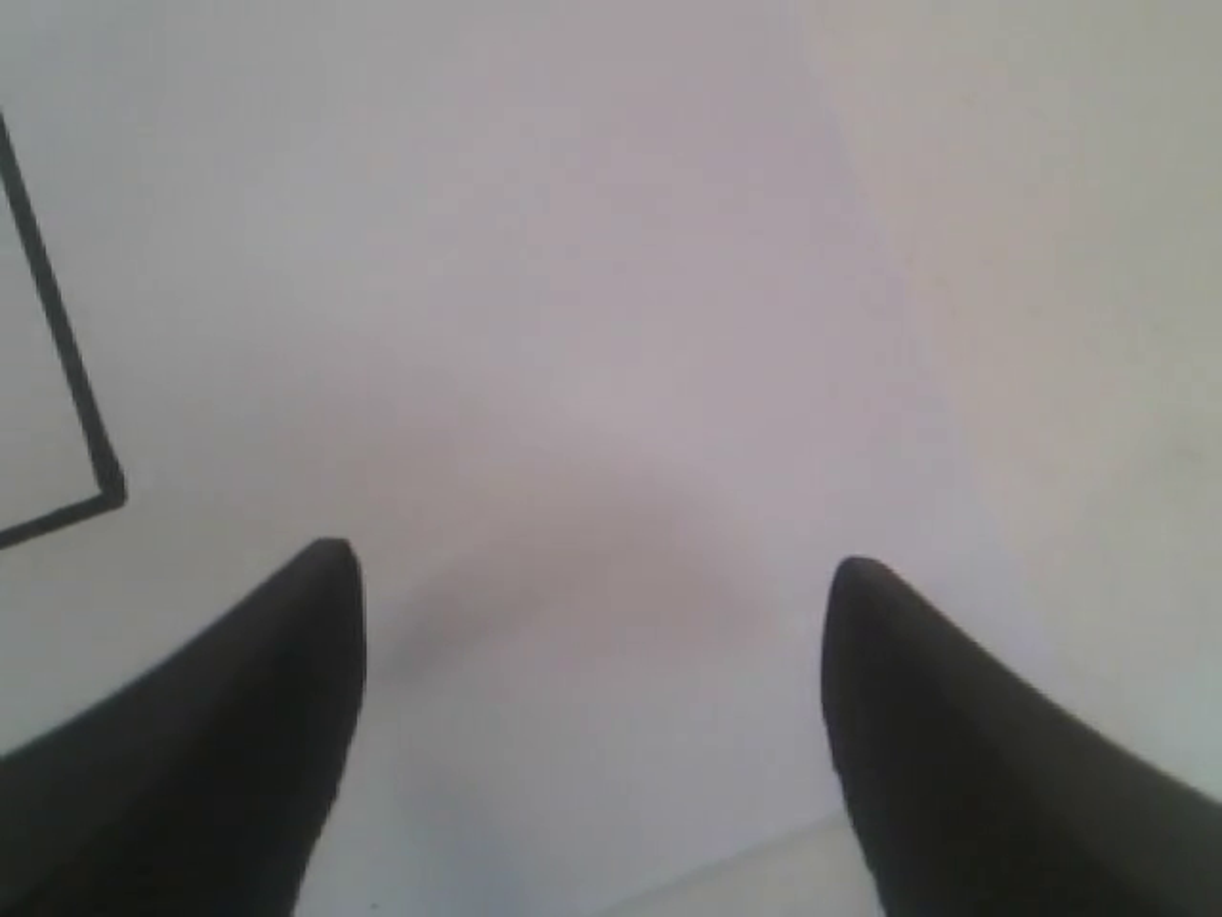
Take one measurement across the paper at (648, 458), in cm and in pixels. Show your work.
Physical size: about 12.9 cm
Edge pixels: (125, 458), (965, 458)
Size in pixels = 965 - 125 = 840 px
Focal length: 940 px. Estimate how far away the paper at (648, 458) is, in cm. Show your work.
Distance from the camera = focal length * physical size / size in pixels = 940 * 12.9 / 840 = 14.4 cm
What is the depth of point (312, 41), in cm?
15.3
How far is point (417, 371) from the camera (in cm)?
14.6
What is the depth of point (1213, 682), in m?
0.14
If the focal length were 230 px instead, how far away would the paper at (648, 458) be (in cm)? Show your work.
Distance from the camera = focal length * physical size / size in pixels = 230 * 12.9 / 840 = 3.5 cm
